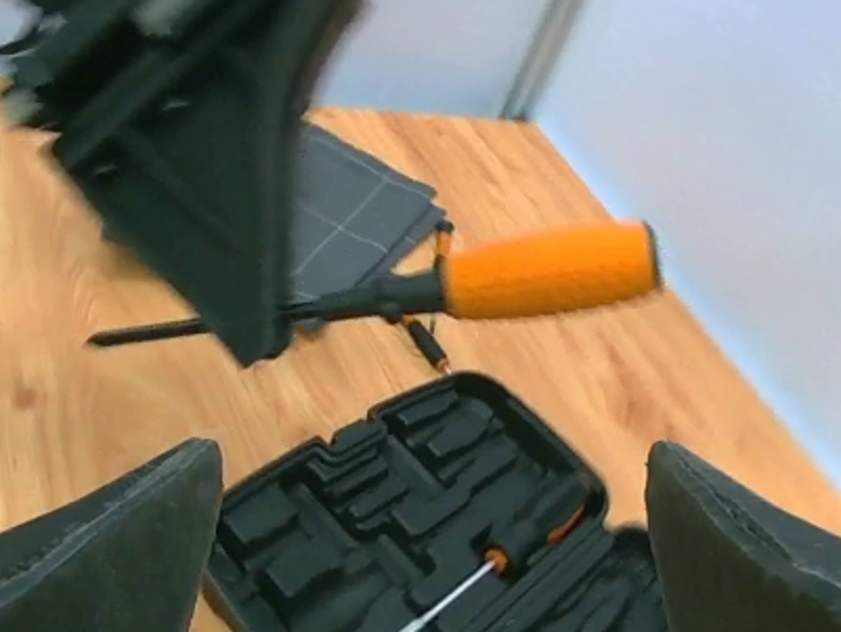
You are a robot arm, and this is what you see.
Horizontally speaking, is the orange-handled screwdriver near (567, 269) right of the tool tip?
yes
Determine whether the thin screwdriver near (521, 536) is positioned to the right of the gripper in the frame.
yes
How far forward until the jaws are level with the orange-handled screwdriver near (567, 269)?
9.1 cm
What is the distance between the camera and the thin screwdriver near (521, 536)?
49.4 cm
